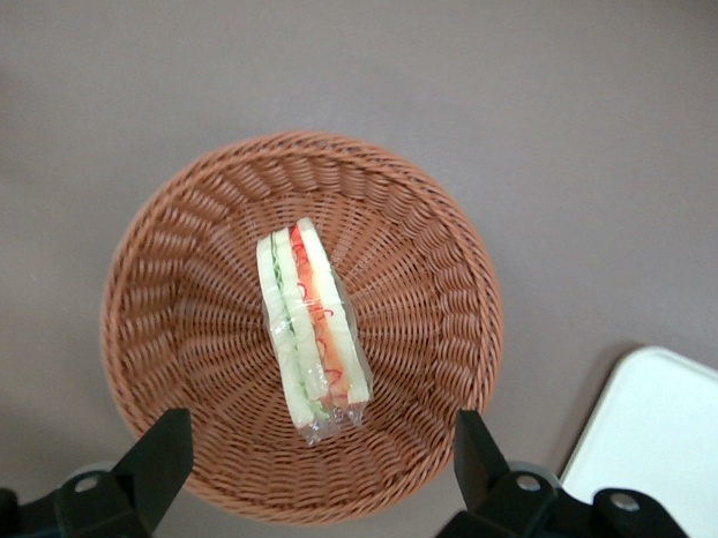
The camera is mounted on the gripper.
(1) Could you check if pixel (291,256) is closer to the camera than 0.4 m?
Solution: Yes
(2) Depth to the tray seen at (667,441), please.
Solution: Around 0.400 m
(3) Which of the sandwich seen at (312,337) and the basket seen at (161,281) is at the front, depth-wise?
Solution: The sandwich
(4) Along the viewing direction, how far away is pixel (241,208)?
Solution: Around 0.359 m
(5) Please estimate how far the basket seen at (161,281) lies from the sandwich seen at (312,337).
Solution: Around 0.149 m
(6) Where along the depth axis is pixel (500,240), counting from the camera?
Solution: Around 0.380 m
